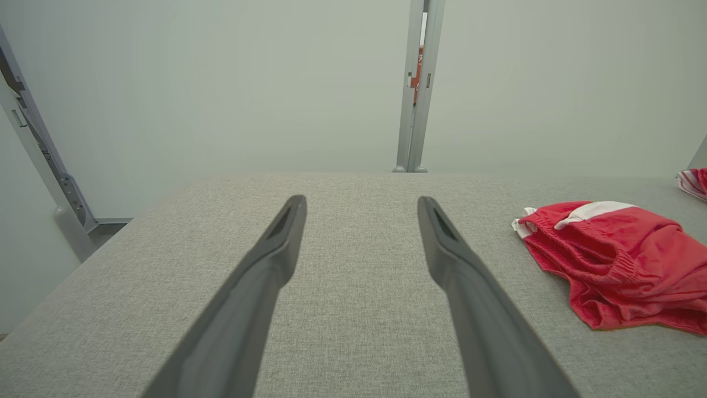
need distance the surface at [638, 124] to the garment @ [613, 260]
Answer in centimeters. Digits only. 88.0
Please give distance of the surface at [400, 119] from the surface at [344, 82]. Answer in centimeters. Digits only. 18.0
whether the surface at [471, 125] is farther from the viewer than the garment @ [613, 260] yes
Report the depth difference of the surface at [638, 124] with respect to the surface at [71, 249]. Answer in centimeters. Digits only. 15.5
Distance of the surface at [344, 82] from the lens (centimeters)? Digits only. 68.7
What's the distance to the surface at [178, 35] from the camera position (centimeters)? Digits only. 62.0
